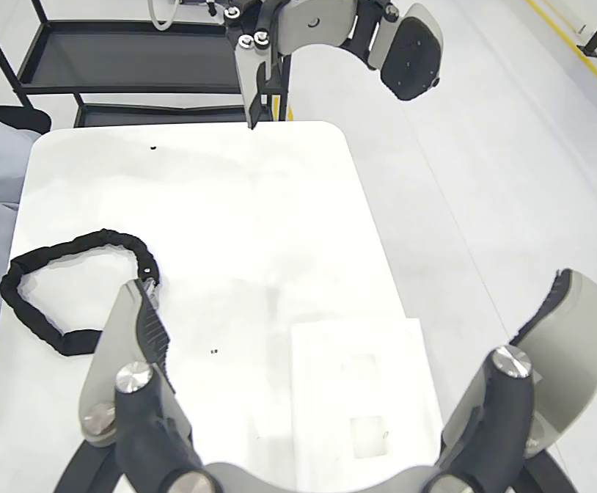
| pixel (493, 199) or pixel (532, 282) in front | Pixel (532, 282). |
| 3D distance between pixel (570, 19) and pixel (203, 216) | 3.7 m. |
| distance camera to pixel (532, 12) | 2.8 m. |
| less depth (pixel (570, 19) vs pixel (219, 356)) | Pixel (219, 356). |
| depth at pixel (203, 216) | 0.6 m. |
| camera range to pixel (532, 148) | 1.8 m. |
